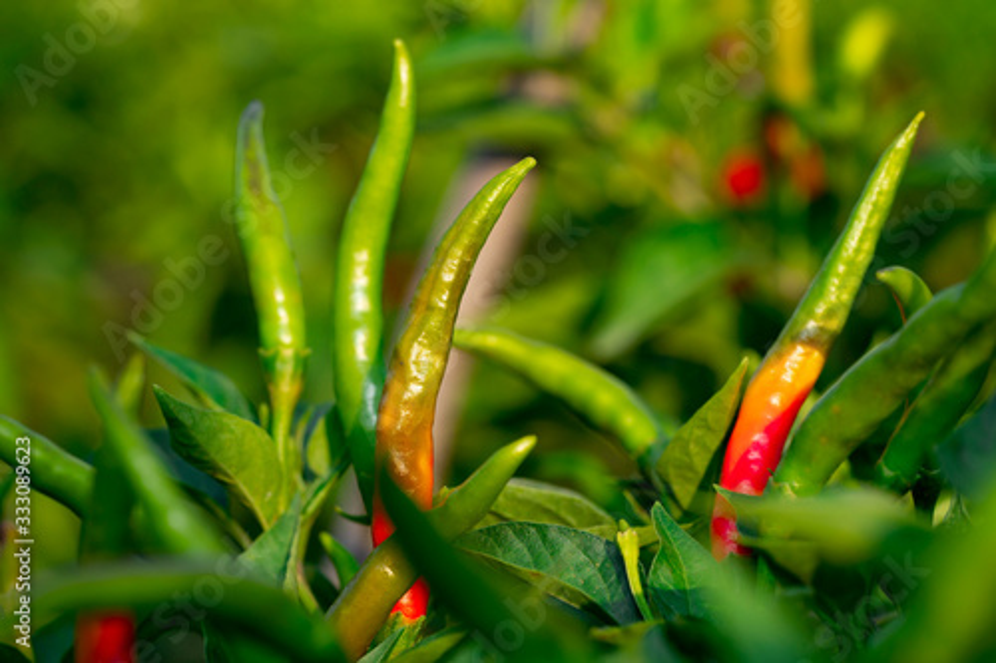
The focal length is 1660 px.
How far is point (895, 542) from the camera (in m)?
0.20
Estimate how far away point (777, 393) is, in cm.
26.0
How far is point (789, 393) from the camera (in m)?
0.26
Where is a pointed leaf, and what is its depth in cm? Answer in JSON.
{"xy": [823, 520], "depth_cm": 19.8}
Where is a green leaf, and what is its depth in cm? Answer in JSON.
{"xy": [477, 588], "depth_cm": 19.8}
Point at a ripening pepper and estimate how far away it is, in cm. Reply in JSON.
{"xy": [431, 361], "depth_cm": 24.6}
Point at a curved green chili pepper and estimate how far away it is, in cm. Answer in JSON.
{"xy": [369, 275], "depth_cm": 28.4}
